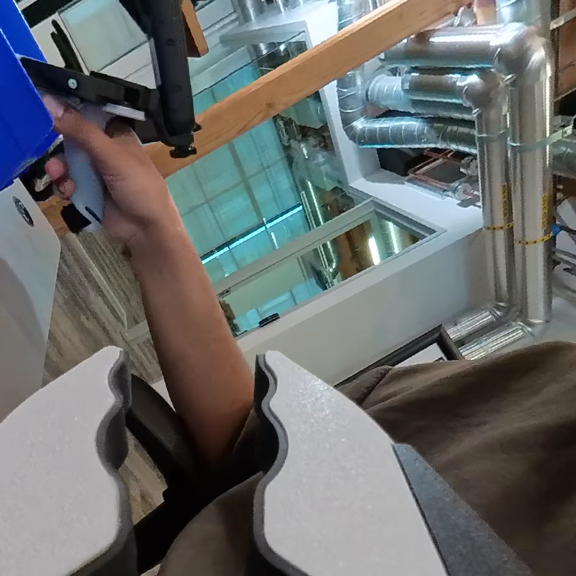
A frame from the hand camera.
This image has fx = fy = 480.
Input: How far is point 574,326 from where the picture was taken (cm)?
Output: 323.8 centimetres
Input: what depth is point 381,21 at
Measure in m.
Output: 2.965 metres
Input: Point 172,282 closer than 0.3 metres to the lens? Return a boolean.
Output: false
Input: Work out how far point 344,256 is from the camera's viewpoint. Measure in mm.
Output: 5110 millimetres
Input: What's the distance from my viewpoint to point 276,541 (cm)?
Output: 6.7 centimetres
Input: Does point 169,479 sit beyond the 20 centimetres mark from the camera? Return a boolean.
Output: true
